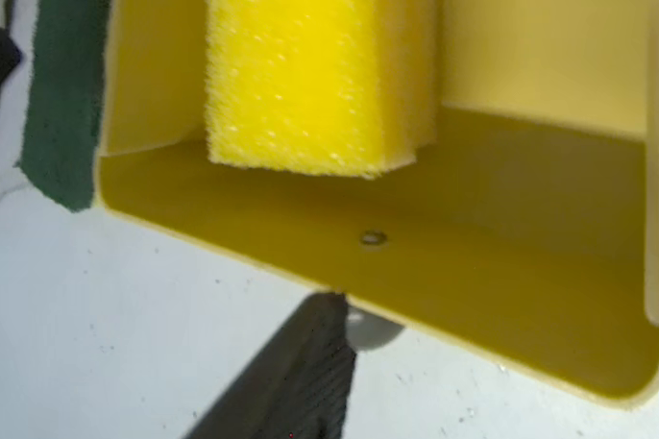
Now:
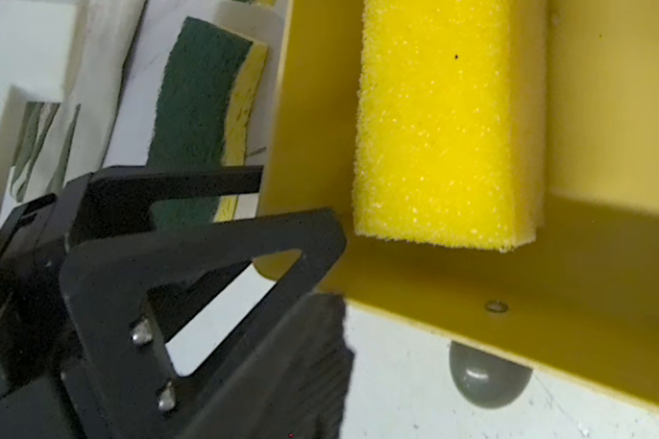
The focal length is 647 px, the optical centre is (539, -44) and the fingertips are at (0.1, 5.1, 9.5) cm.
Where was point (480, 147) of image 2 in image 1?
[339, 57]
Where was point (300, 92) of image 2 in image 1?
[143, 4]
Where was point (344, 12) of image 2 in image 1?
out of view
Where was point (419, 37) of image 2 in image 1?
out of view
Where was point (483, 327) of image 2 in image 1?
[353, 270]
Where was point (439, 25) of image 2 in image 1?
out of view
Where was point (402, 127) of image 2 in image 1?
[255, 36]
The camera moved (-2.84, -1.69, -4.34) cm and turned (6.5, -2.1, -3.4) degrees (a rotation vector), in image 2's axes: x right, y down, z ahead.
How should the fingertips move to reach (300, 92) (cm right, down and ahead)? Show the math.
Match in image 1: (143, 4)
Lens distortion: small
Corrected for the turn = (143, 4) rotated by (-6.5, 2.1, 3.4) degrees = (166, 54)
Shift in x = 166 - 300 = -134 px
Pixels from centre = 166 - 539 = -373 px
Depth = (focal length × move right - pixels from centre × move ahead) / shift = (647 × (-2.84) - (-373) × (-4.34)) / (-134) = (-1837.48 - 1618.82) / (-134) = -3456.3 / (-134) = 25.8 cm
Right of the camera ≈ -9.5 cm
Down from the camera ≈ 5.1 cm
From the fingertips = (right, down, depth) - fingertips = (-9.5, 5.1, 25.8) - (0.1, 5.1, 9.5) = (-9.6, 0.0, 16.3) cm
Would closing now pinch that exact spot? no
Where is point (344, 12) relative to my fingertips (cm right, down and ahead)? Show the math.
Match in image 1: out of view, so can't triangulate
Depth ≈ 28.3 cm
Right of the camera ≈ -8.5 cm
Down from the camera ≈ 2.3 cm
From the fingertips = (right, down, depth) - fingertips = (-8.5, 2.3, 28.3) - (0.1, 5.1, 9.5) = (-8.6, -2.8, 18.8) cm
Would closing now pinch that exact spot? no
